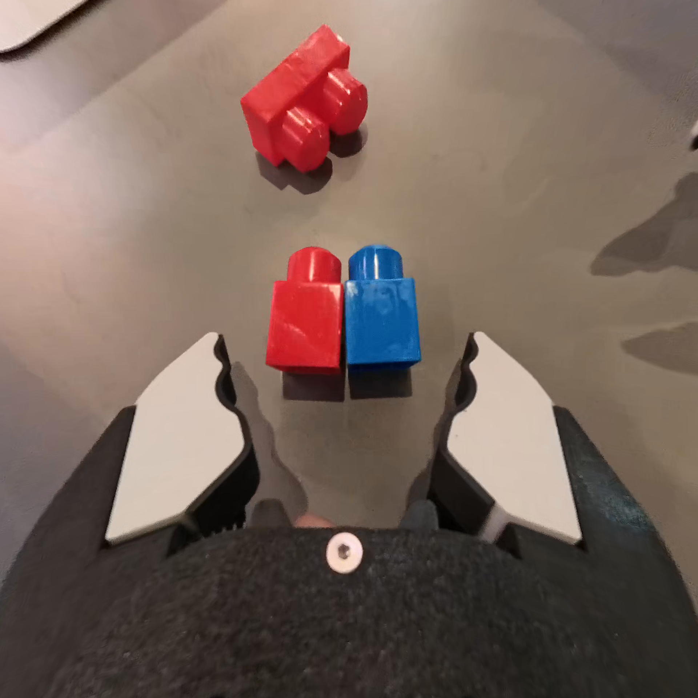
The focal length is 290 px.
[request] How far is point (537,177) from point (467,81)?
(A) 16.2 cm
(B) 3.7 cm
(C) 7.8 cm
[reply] C
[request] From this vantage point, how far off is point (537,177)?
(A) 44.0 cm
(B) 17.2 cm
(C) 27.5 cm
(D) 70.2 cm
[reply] B
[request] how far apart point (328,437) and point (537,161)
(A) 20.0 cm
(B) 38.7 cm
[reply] A
